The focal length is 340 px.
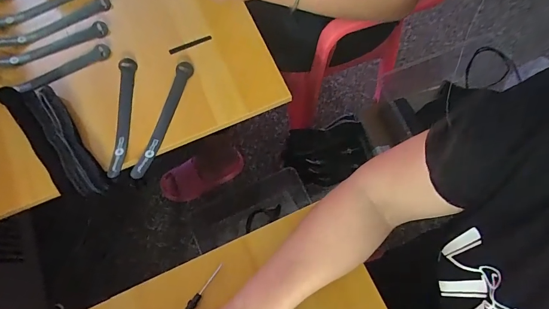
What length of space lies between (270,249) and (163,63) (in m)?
0.347

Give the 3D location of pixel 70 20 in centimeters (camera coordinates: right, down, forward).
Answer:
(-35.1, -23.1, 57.9)

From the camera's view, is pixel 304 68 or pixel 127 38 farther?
pixel 304 68

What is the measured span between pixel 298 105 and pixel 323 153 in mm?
168

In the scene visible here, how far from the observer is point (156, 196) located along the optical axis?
101.0 cm

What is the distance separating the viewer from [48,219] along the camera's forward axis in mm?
862

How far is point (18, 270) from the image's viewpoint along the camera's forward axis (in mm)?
773

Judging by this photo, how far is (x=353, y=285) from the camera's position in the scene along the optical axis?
16.19 inches

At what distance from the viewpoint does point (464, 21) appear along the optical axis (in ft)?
3.991

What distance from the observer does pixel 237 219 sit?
1.005 m

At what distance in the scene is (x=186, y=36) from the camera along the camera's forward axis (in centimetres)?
55.7

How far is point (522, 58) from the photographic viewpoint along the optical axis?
3.960 feet

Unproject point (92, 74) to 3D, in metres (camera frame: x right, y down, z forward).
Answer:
(-0.295, -0.129, 0.544)

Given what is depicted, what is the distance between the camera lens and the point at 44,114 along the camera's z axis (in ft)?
1.634

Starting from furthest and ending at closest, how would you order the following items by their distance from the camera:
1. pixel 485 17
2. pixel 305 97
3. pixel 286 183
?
pixel 485 17 → pixel 286 183 → pixel 305 97

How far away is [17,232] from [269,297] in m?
0.801

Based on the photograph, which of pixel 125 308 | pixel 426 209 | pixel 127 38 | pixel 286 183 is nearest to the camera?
pixel 426 209

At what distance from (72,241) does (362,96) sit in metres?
0.987

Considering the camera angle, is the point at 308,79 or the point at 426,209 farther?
the point at 308,79

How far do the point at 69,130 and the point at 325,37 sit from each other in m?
0.440

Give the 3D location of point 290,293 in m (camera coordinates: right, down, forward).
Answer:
(0.017, 0.150, 0.363)

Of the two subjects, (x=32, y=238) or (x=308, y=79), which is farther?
(x=32, y=238)

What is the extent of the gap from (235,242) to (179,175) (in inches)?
22.75
